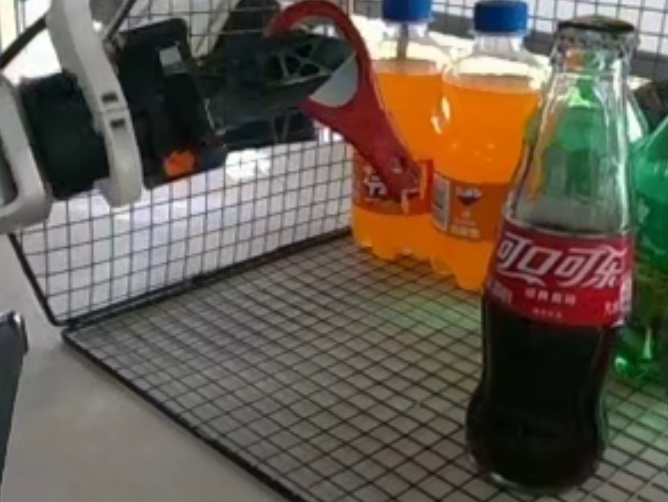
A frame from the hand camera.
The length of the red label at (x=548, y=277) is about 0.048 m.
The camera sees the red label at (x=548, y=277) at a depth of 0.319 m.
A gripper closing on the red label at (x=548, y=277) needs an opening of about 0.032 m.
